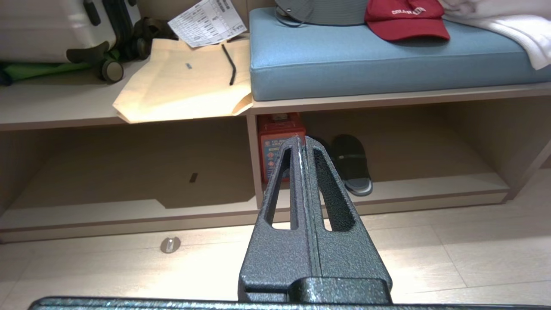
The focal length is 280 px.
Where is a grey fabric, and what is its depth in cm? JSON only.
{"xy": [320, 12], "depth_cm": 71.7}
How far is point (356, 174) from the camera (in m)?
0.90
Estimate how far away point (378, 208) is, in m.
0.88
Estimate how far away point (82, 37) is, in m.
0.64
